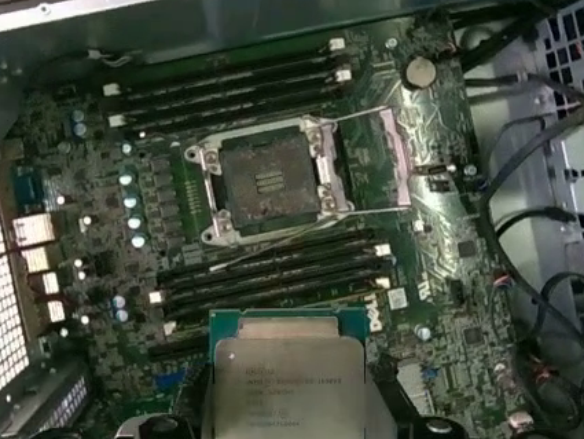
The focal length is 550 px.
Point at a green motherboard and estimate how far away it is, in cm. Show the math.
Pixel: (294, 171)
Edge pixels: (62, 286), (474, 227)
Size in the image = sqrt((474 - 62)**2 + (286 - 227)**2) = 416 px
Actual size ~ 27.9 cm
Distance = focal length * actual size / size in the image = 550 * 27.9 / 416 = 36.9 cm
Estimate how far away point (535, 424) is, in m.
0.365
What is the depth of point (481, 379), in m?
0.369
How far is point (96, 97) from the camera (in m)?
0.362
